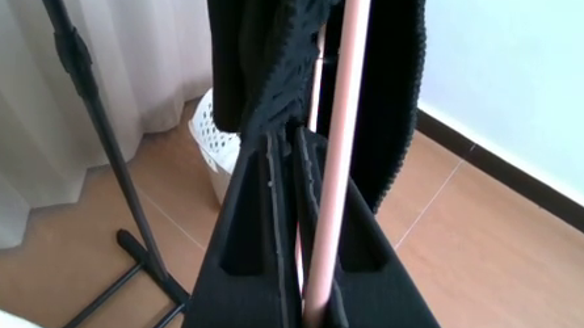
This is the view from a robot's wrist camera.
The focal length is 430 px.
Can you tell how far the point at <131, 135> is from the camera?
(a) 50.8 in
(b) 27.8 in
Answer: (a) 50.8 in
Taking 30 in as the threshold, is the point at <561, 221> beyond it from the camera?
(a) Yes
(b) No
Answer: (a) Yes
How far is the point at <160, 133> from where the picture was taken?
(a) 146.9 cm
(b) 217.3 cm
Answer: (a) 146.9 cm
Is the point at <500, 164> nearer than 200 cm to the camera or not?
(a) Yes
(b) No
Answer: (a) Yes
